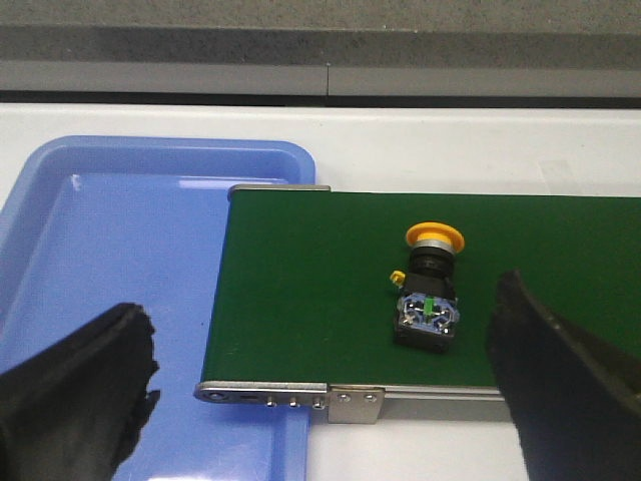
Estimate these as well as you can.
Comparing the spot at pixel (513, 134) with the spot at pixel (305, 351), the nearer to the camera is the spot at pixel (305, 351).
Looking through the camera, the spot at pixel (356, 298) is about 13 inches away.
The depth gap between the spot at pixel (436, 262) and the farther spot at pixel (403, 112) is 9 inches.
